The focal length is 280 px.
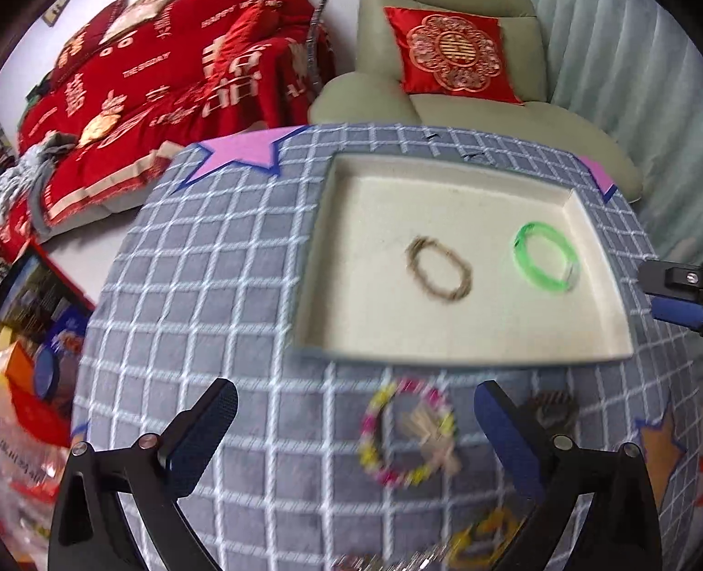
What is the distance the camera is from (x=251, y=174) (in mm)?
314

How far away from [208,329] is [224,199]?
16.0cm

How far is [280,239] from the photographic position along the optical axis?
0.838 ft

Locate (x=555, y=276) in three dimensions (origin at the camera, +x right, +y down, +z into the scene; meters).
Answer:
(0.195, -0.011, 0.221)

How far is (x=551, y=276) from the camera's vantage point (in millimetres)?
221

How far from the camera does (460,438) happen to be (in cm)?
16.2

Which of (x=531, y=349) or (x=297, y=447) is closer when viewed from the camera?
(x=297, y=447)

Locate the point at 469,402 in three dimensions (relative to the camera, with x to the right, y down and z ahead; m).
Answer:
(0.083, 0.081, 0.174)

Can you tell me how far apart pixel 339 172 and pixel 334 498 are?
0.296 meters

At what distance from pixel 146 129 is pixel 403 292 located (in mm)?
1028

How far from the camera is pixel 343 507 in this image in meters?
0.142

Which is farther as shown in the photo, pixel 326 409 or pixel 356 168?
pixel 356 168

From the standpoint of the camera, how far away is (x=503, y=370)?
18.4 centimetres

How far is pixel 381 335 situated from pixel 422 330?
31mm

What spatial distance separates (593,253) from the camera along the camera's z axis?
0.222 meters

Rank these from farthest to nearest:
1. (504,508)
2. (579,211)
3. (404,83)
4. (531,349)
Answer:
(404,83), (579,211), (531,349), (504,508)

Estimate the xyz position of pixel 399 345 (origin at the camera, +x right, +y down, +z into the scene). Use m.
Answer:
(0.034, 0.043, 0.197)

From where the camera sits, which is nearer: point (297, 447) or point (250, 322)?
point (297, 447)

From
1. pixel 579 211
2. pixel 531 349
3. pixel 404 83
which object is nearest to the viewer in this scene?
pixel 531 349

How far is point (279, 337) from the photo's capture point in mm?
205

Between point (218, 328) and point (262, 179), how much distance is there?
0.187m

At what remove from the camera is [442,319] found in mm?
205

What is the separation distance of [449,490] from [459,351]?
0.332ft
